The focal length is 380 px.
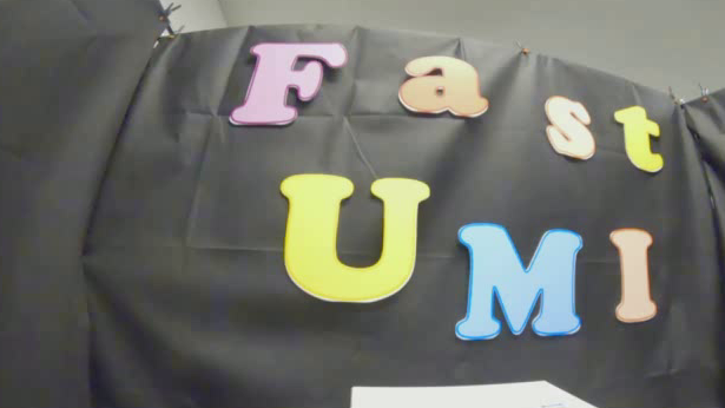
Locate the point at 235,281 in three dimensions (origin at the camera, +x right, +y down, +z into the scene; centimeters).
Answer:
(-29.1, 18.5, 80.0)

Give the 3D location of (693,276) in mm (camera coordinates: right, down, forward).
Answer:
(1104, 216, 882)

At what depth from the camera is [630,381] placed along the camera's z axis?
0.76m

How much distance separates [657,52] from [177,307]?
10.268 feet

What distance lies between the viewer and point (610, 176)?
1005mm

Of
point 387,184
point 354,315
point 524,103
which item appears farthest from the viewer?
point 524,103

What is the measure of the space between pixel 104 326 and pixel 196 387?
0.29m

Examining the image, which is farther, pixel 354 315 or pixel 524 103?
pixel 524 103

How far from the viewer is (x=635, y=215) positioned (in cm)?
96.6

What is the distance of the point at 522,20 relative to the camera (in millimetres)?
2109

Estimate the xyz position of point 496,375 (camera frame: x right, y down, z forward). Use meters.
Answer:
(0.329, 0.477, 0.798)

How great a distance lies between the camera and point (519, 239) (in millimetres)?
913

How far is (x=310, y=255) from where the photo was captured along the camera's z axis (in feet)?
2.76

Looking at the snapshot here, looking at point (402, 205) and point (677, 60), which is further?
point (677, 60)

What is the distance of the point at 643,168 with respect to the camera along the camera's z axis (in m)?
1.03

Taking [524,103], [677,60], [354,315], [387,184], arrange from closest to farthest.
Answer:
[354,315] < [387,184] < [524,103] < [677,60]

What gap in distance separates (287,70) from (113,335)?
0.92m

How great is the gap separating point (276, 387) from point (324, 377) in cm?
11.4

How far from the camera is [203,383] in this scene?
706 millimetres

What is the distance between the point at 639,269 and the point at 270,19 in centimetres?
284.3

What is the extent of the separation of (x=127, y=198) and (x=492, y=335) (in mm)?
999

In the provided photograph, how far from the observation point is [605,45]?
6.716ft

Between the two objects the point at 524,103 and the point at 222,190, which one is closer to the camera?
the point at 222,190
